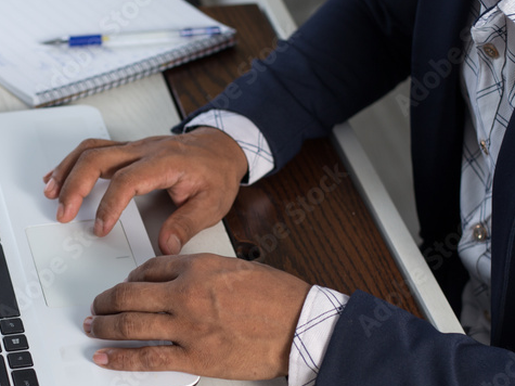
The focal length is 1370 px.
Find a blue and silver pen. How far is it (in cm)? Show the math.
Pixel: (132, 38)
Edge pixels: (43, 42), (223, 31)
Apparent size = √((223 - 43)² + (42 - 31)²) = 180 px
True size ≈ 14.7 cm
Distance from the camera = focal length · true size / apparent size = 1370 · 14.7 / 180 = 111.9 cm
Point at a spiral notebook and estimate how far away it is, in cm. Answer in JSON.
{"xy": [69, 12], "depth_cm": 115.8}
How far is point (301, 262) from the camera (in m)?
0.953
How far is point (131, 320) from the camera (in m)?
0.857
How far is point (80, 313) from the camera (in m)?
0.882
